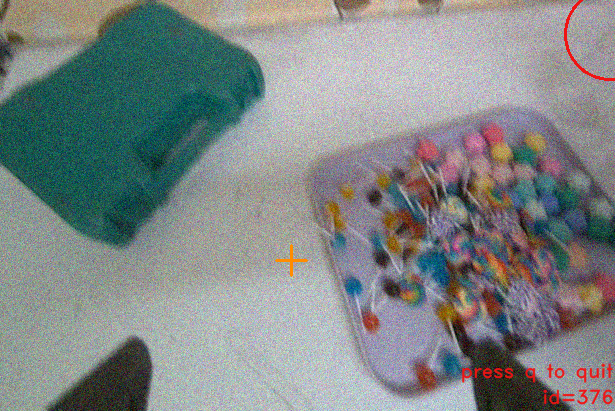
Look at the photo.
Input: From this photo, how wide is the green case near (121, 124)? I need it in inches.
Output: 9.4 inches.
